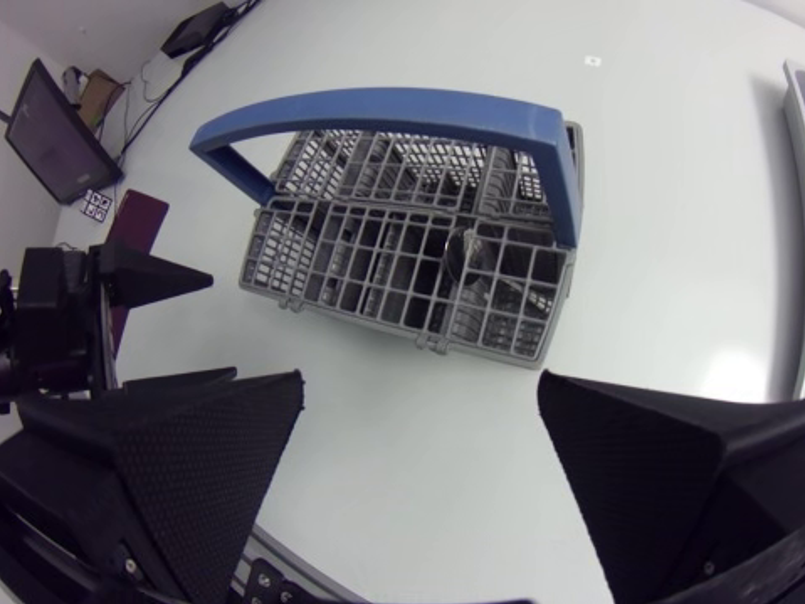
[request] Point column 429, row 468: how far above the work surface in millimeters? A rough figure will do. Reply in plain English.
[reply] Measured up from the work surface, point column 429, row 468 is at 0 mm.
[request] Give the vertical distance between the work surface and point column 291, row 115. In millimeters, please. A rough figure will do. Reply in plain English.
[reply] Point column 291, row 115 is 219 mm above the work surface.
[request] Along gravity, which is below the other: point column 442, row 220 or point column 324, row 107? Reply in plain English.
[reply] Of point column 442, row 220 and point column 324, row 107, point column 442, row 220 is lower.
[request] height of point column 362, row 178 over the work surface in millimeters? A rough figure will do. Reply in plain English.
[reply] Point column 362, row 178 is 118 mm above the work surface.
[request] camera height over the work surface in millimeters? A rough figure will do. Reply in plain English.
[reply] The camera is 312 mm above the work surface.
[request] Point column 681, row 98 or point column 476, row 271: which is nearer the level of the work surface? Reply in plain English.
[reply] Of point column 681, row 98 and point column 476, row 271, point column 681, row 98 is lower.
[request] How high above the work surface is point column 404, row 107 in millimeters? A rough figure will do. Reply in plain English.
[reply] Measured up from the work surface, point column 404, row 107 is at 216 mm.
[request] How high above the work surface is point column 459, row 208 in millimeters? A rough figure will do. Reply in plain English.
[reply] Measured up from the work surface, point column 459, row 208 is at 120 mm.
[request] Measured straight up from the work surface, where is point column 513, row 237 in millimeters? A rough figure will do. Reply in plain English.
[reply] Measured up from the work surface, point column 513, row 237 is at 119 mm.
